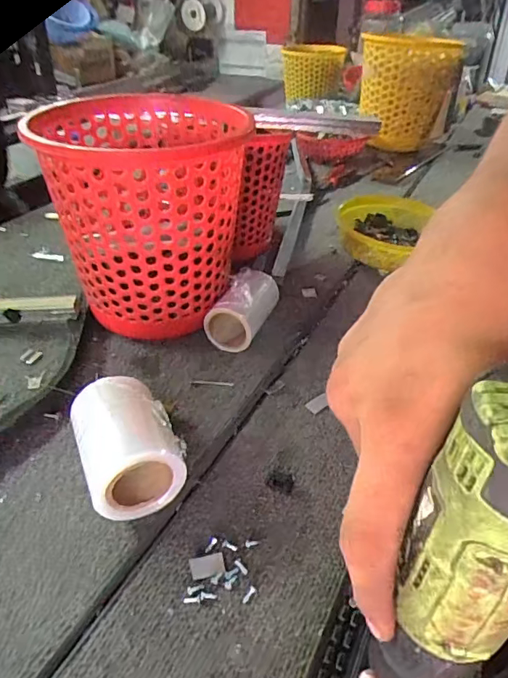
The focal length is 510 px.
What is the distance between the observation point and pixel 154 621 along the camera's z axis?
1.208ft

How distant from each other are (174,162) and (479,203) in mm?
323

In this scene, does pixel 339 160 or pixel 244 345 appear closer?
pixel 244 345

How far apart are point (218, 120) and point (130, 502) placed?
448 millimetres

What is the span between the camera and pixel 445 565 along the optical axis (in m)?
0.179

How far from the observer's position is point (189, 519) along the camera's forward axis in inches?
17.06

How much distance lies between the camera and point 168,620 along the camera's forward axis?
36.9 centimetres

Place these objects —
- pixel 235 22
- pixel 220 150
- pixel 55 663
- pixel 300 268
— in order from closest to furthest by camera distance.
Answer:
pixel 55 663
pixel 220 150
pixel 300 268
pixel 235 22

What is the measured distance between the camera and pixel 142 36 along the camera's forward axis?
181.8cm

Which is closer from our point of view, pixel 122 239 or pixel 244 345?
pixel 122 239

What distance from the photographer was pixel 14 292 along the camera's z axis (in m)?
0.780

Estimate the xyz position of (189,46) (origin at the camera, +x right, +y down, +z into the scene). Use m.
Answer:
(-0.247, -1.113, 1.924)

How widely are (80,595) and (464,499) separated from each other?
0.322 m

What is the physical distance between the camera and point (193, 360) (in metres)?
0.594

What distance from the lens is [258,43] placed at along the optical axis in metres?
2.022

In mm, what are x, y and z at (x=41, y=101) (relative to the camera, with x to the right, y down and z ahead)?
(-628, -703, 1496)

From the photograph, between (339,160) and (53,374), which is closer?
(53,374)

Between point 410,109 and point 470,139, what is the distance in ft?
1.091

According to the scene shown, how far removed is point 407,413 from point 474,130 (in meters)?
1.581

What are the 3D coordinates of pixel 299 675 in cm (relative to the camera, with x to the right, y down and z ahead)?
(3.1, 23.0, 34.6)

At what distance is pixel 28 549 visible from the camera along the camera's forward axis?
0.407 m

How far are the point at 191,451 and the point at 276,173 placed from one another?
42.5 cm

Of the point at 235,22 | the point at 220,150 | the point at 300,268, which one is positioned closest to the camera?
the point at 220,150
